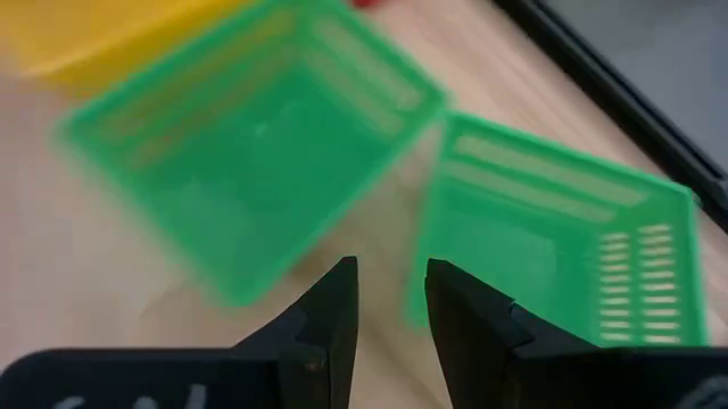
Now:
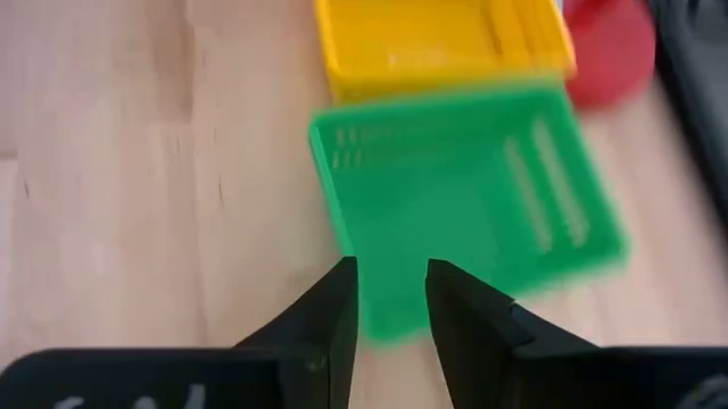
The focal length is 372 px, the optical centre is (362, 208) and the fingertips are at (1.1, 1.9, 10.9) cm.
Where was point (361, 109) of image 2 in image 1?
[110, 92]
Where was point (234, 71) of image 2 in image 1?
out of view
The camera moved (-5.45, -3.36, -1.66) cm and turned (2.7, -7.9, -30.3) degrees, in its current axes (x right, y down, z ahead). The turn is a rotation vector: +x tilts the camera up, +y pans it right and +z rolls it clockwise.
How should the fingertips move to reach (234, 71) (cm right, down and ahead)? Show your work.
Same point in image 1: out of view, so can't triangulate
Depth by eye ~ 24.6 cm
Right of the camera = (x - centre x) * depth / focal length = (234 - 362) * 24.6 / 372 = -8.5 cm
Down from the camera = (y - centre y) * depth / focal length = (71 - 208) * 24.6 / 372 = -9.1 cm
From the fingertips = (right, down, depth) - fingertips = (-8.5, -9.1, 24.6) - (1.1, 1.9, 10.9) = (-9.6, -11.0, 13.7) cm
Would the fingertips close on that exact spot? no
